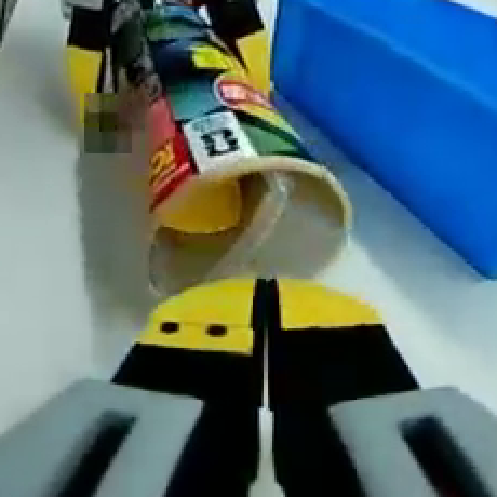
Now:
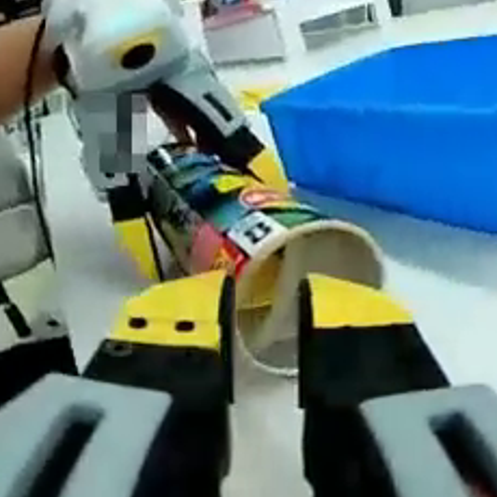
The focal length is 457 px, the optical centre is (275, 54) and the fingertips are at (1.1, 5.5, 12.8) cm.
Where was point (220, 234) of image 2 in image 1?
[175, 123]
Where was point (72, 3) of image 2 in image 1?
out of view
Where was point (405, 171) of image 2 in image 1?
[397, 130]
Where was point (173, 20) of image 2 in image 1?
out of view
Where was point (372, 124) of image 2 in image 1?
[386, 64]
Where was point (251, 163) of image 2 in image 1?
[242, 40]
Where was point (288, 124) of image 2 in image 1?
[296, 18]
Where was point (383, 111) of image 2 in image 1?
[404, 56]
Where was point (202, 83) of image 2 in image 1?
out of view
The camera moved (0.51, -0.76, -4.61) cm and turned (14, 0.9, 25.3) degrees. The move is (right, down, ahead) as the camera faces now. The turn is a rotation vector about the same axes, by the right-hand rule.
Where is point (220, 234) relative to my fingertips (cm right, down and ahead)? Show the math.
Match in image 1: (175, 123)
Lens distortion: too large to triangulate
Estimated depth ≈ 17.7 cm
Right of the camera ≈ -2.3 cm
Down from the camera ≈ 7.4 cm
From the fingertips = (right, down, depth) − fingertips = (-2.3, 7.4, 17.7) − (1.1, 5.5, 12.8) = (-3.4, 1.9, 4.9) cm
Would closing now pinch that exact spot? no
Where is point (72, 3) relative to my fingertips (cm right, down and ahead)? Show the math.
Match in image 1: out of view, so can't triangulate
Estimated depth ≈ 25.7 cm
Right of the camera ≈ -12.4 cm
Down from the camera ≈ -3.1 cm
From the fingertips = (right, down, depth) − fingertips = (-12.4, -3.1, 25.7) − (1.1, 5.5, 12.8) = (-13.5, -8.6, 12.9) cm
Would closing now pinch that exact spot? no
